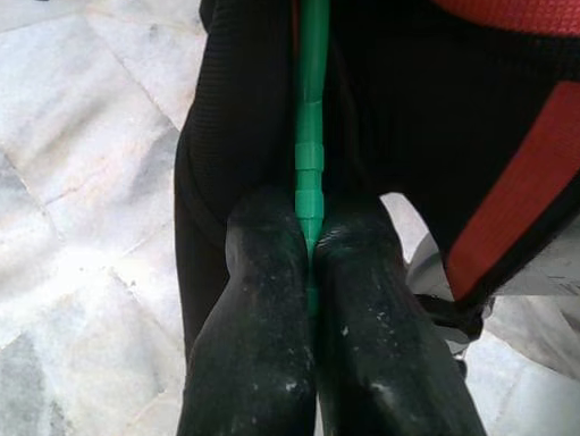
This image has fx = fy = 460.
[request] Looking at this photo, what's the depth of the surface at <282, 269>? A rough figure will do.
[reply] 0.07 m
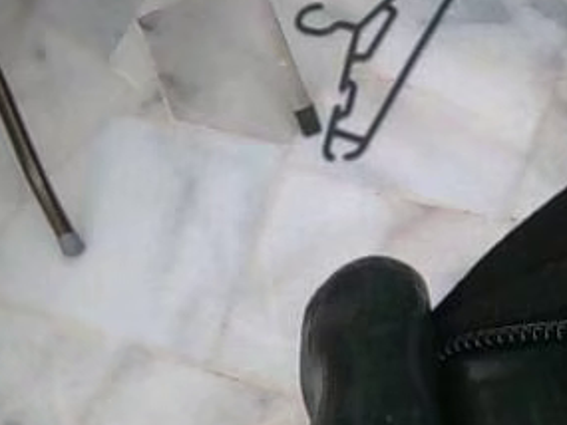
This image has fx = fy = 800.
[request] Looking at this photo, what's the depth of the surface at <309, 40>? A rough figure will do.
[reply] 1.00 m
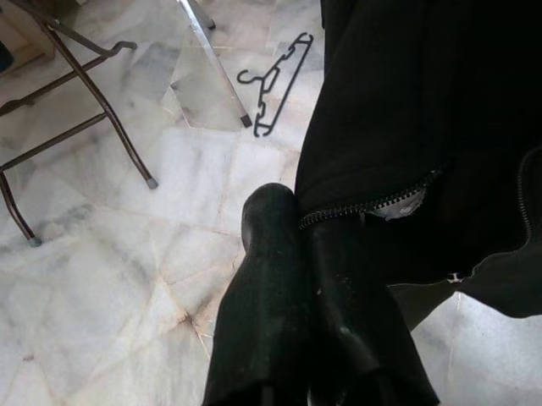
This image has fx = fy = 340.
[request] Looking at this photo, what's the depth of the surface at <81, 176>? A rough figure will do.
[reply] 1.02 m
